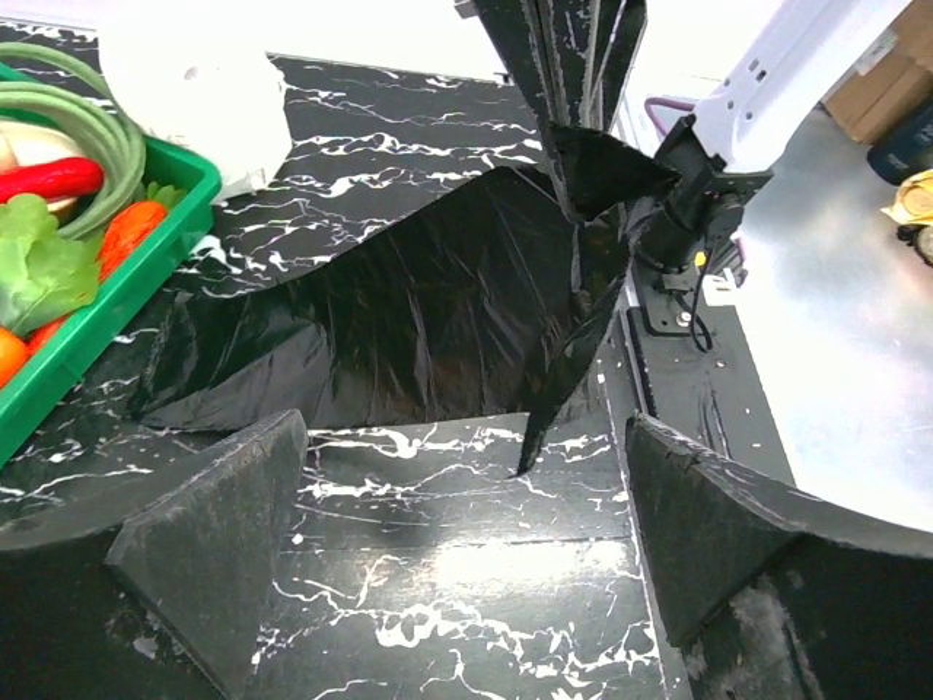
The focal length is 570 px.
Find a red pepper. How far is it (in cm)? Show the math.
Pixel: (76, 175)
Edge pixels: (48, 162), (54, 198)
Size in the image = √((54 − 48)² + (198 − 162)²) = 36 px
Actual size ≈ 2.7 cm
Depth = focal length × actual size / size in the image = 570 × 2.7 / 36 = 42.8 cm
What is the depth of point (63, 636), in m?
0.067
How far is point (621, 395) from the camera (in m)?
0.516
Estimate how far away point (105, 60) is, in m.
0.416
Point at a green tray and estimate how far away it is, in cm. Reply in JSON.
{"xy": [60, 365], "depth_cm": 37.7}
